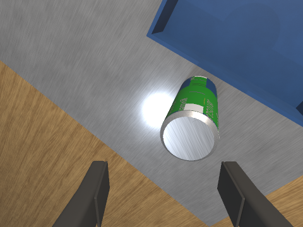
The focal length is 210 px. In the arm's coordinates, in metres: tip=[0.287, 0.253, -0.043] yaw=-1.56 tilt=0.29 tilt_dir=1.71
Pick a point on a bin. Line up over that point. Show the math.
Bin: at (266, 50)
Going straight down, the gripper lands at: (176, 135)
Gap right in the picture ≈ 0.087 m
Gap up in the picture ≈ 0.060 m
Picture right, in the arm's axes = (cos(yaw), sin(yaw)) = (cos(-1.56), sin(-1.56)) = (0.011, -1.000)
Picture up, in the arm's axes = (-sin(yaw), cos(yaw)) = (1.000, 0.011)
Move = gap right × picture right + gap up × picture up = 0.087 × (0.011, -1.000) + 0.060 × (1.000, 0.011) = (0.061, -0.086) m
Target = tip + move = (0.287, 0.253) + (0.061, -0.086) = (0.348, 0.167) m
Length of the move = √(0.061² + (-0.086)²) = 0.105 m
Lined up to begin with (within 0.02 m)? 0.105 ≥ 0.02, so no
